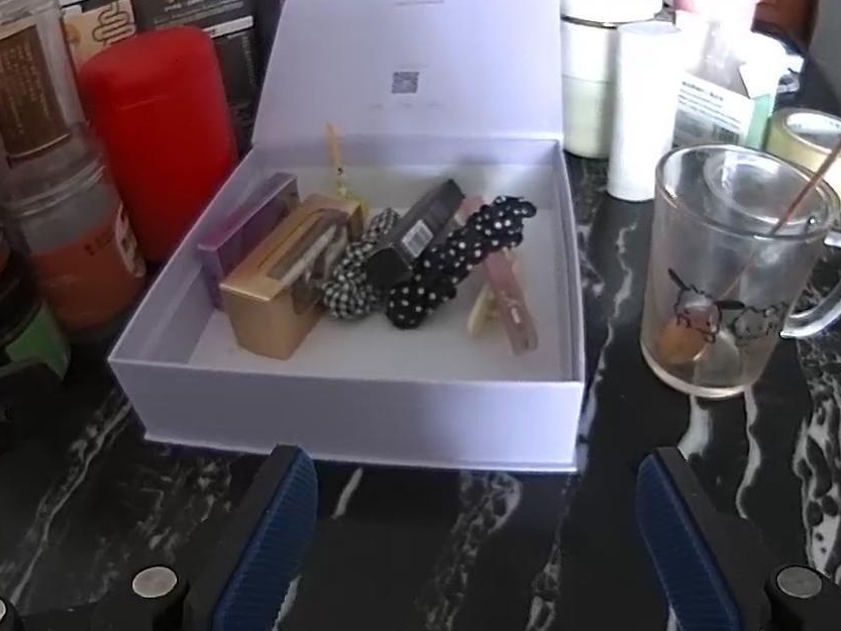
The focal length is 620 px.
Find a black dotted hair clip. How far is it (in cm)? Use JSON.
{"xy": [493, 228], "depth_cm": 33.2}
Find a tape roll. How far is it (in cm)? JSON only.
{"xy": [791, 141], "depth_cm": 44.3}
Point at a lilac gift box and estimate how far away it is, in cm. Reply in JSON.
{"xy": [420, 9], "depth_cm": 44.0}
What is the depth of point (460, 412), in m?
0.256
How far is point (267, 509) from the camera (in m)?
0.090
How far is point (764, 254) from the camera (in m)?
0.235
